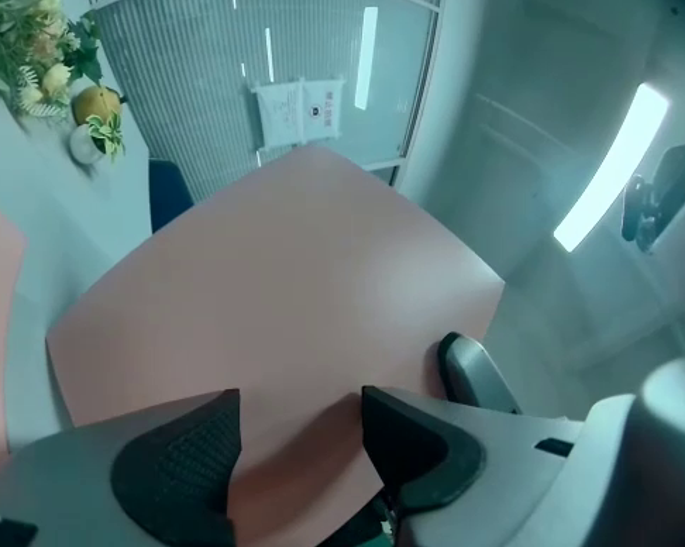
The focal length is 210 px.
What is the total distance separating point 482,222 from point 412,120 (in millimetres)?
1332

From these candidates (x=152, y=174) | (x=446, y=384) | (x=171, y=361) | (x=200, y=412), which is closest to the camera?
(x=200, y=412)

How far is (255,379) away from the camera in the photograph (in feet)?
0.29

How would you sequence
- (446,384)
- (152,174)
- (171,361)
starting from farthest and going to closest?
(152,174)
(446,384)
(171,361)

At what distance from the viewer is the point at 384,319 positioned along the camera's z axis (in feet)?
0.37

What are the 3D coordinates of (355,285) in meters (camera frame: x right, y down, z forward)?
(0.007, 0.006, 0.115)

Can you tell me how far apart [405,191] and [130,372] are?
87.41 inches

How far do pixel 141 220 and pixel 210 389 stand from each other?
506 millimetres

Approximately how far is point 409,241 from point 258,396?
12.0 cm

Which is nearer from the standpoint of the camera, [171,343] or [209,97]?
[171,343]

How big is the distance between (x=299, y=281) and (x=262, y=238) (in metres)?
0.03

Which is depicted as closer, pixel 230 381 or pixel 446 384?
pixel 230 381

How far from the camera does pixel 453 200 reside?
7.526 feet

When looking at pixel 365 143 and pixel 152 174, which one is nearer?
pixel 152 174

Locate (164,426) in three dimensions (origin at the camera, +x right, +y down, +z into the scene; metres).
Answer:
(-0.048, 0.044, 0.038)

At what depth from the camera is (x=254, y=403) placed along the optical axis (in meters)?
0.08

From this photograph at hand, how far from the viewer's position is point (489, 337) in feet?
6.95

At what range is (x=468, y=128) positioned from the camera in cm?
175.0

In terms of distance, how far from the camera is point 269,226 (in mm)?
116

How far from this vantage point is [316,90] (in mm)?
920

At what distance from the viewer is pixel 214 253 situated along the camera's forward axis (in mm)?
104

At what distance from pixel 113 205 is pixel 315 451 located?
18.56 inches

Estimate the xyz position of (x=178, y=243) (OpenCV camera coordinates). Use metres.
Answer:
(-0.095, -0.019, 0.102)
